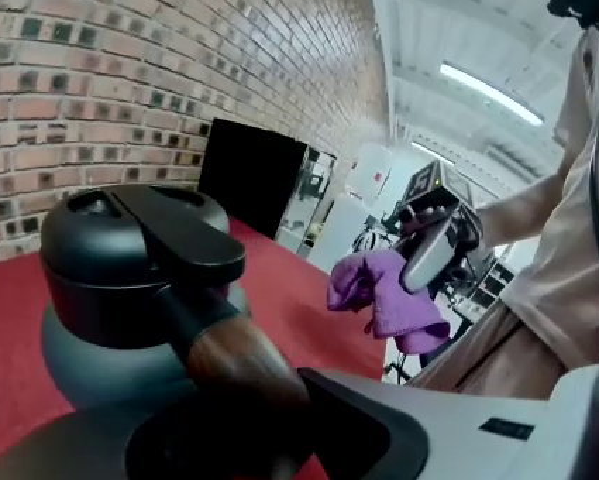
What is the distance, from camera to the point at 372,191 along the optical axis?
1631 mm

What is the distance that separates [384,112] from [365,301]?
13.503 ft

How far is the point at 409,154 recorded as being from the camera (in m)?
5.19

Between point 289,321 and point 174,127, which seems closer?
point 289,321

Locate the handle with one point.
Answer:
[238,363]

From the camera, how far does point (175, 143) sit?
2.087 feet

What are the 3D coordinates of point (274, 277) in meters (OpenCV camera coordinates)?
(-0.057, 0.085, 0.474)

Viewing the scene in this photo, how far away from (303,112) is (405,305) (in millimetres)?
1394

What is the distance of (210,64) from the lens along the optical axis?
58.3 cm

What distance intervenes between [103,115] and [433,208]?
2.449 feet

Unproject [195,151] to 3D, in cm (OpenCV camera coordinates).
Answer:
(-38.9, -34.6, 72.8)

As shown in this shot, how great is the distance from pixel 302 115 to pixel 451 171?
125.6 cm

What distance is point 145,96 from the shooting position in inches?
18.18

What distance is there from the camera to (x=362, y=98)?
6.880ft

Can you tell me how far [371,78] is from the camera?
2.02 meters

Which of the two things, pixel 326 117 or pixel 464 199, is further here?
pixel 326 117

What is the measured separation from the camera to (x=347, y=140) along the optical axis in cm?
232.9

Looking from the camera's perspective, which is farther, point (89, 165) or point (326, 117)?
point (326, 117)
